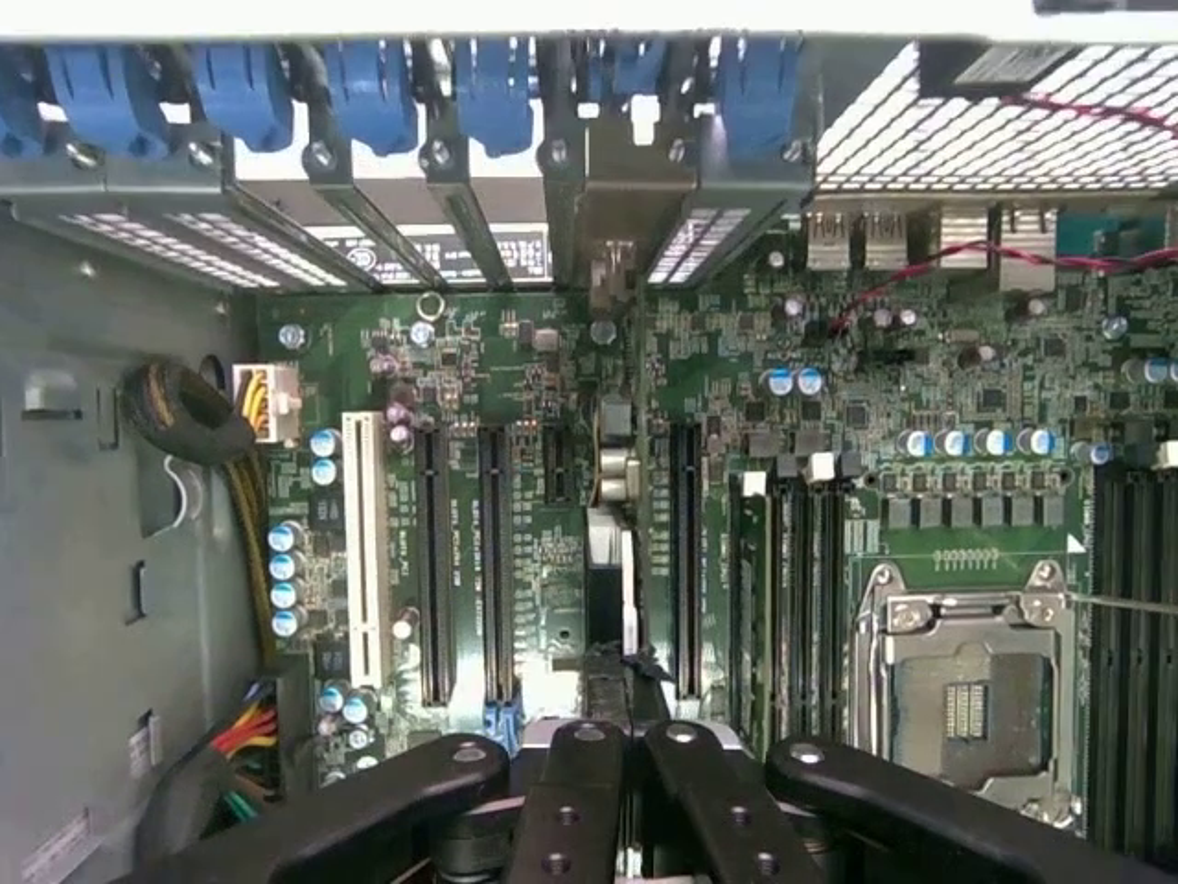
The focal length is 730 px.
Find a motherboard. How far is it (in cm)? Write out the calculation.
Position in the image: (843, 505)
Opposite edges: (270, 489), (1165, 548)
Size in the image = sqrt((1165 - 270)^2 + (548 - 489)^2) = 897 px
Physical size ≈ 29.7 cm
Distance = focal length * physical size / size in the image = 730 * 29.7 / 897 = 24.2 cm
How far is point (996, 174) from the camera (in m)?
0.185
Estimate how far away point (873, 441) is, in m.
0.239
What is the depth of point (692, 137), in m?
0.125
